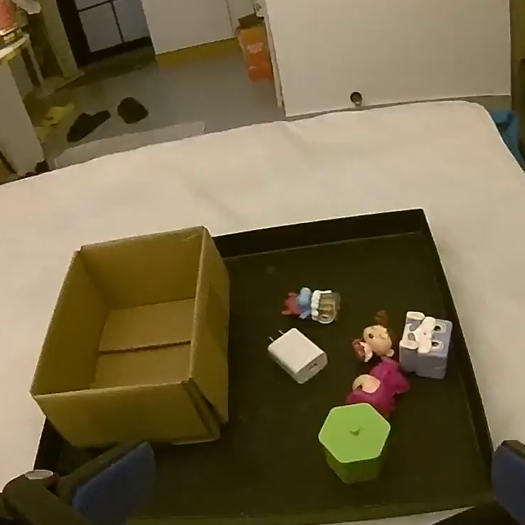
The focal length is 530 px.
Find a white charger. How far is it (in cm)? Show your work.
Position in the image: (293, 348)
Opposite edges: (279, 337), (316, 373)
Apparent size = sqrt((316 - 279)**2 + (373 - 337)**2) = 52 px
Physical size ~ 5.1 cm
Depth = focal length * physical size / apparent size = 530 * 5.1 / 52 = 52.0 cm
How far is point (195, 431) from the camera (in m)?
0.433
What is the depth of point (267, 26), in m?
1.621
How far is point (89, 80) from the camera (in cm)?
281.6
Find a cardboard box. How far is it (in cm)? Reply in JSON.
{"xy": [132, 361], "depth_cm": 52.2}
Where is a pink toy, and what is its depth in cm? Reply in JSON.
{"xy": [375, 390], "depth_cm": 44.1}
